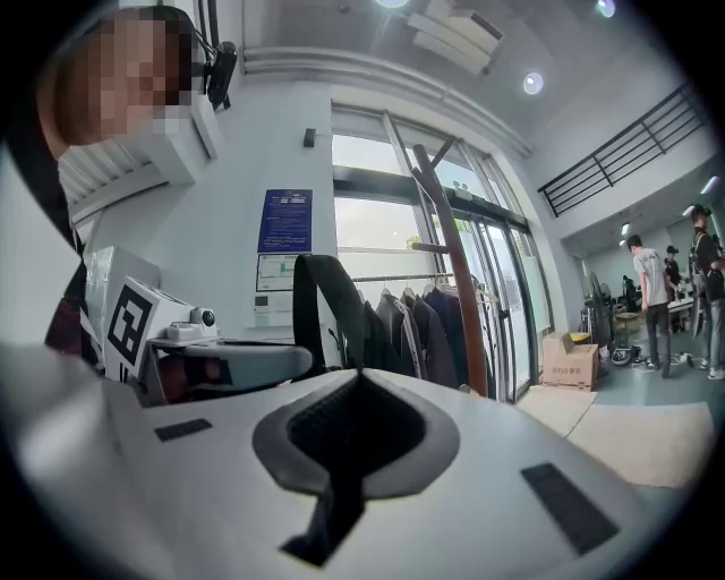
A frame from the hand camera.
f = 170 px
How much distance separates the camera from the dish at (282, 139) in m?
The camera can't see the dish from here.

